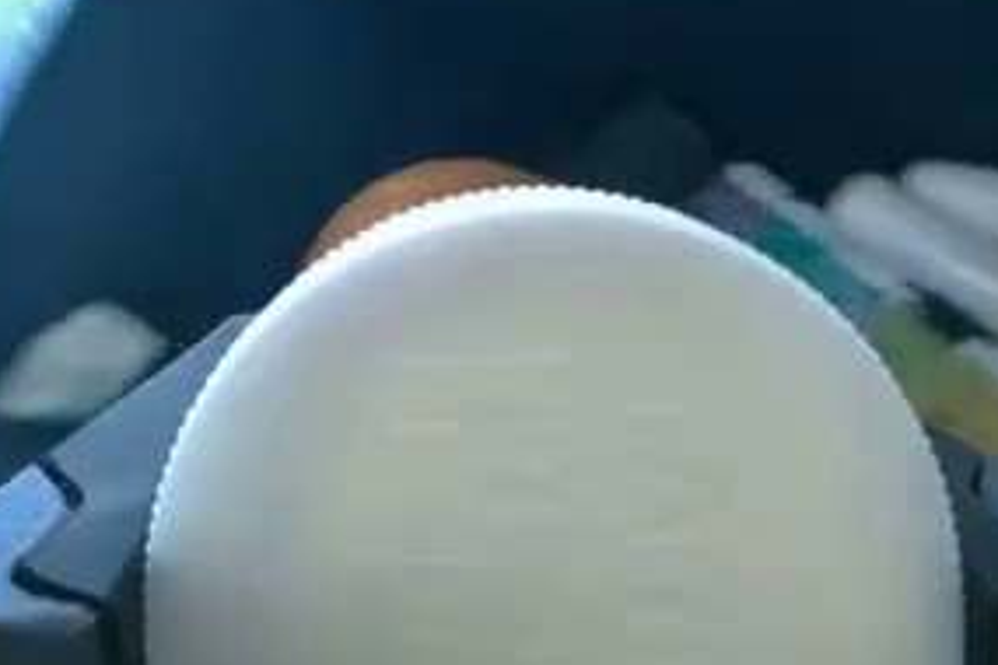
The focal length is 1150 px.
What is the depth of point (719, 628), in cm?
6.1
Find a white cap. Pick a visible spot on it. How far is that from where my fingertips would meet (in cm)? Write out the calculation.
Where the fingertips would meet: pixel (509, 377), depth ~ 10.9 cm
White cap: pixel (551, 505), depth ~ 6.3 cm
Ahead = object depth - fingertip depth = 6.3 - 10.9 = -4.6 cm
Right of the fingertips ~ -0.2 cm
Down from the fingertips ~ -0.1 cm
Distance = sqrt(ahead**2 + right**2 + down**2) = sqrt((-4.6)**2 + (-0.2)**2 + (-0.1)**2) = 4.6 cm
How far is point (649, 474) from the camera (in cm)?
6.3
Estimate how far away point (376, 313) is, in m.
0.067
